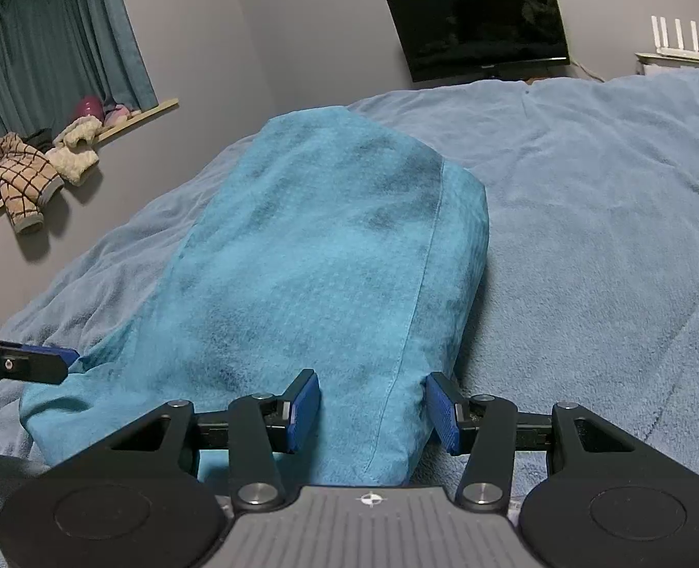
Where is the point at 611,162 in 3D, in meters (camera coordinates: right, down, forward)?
(0.353, -0.168, 0.415)

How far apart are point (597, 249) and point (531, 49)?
162.1 cm

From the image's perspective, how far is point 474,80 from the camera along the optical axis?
1670mm

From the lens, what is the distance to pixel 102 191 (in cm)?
167.9

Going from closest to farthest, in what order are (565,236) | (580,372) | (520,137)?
(580,372) < (565,236) < (520,137)

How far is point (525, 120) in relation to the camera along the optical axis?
0.686 meters

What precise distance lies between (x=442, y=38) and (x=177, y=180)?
1.629 metres

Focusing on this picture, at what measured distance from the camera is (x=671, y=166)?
341 millimetres

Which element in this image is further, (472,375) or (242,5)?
(242,5)

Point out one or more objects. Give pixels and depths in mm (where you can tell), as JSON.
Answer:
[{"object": "curtain", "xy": [45, 45]}, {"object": "white router", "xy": [679, 40]}, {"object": "dark screen", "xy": [482, 25], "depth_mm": 1431}, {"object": "garment", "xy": [327, 251]}]

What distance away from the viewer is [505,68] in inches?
60.35

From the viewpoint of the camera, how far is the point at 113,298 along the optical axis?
572 millimetres

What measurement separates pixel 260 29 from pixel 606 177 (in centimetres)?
262.5

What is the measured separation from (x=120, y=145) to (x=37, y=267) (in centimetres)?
78.2

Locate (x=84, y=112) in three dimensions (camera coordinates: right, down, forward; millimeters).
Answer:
(-1442, -926, 1562)

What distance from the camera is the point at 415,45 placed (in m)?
1.656

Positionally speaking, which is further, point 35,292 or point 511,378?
point 35,292

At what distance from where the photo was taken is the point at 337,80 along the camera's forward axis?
2215 millimetres
